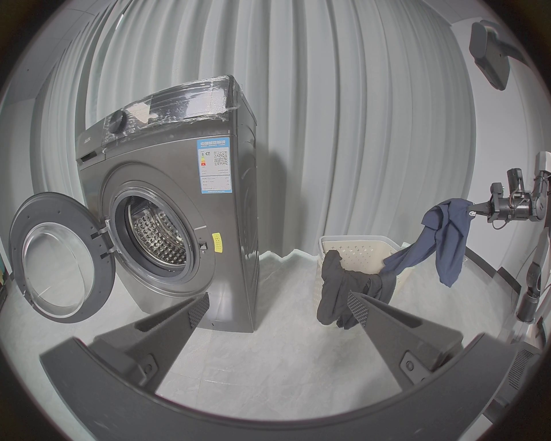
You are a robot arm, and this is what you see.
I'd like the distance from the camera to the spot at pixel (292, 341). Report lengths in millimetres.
about 517 millimetres
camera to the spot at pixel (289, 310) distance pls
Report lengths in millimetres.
about 666 millimetres
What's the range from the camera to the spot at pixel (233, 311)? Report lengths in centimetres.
about 46.3 centimetres
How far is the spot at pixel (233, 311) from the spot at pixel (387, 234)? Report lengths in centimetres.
about 116.2 centimetres
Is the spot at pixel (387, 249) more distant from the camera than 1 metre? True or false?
false
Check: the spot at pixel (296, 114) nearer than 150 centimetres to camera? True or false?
true
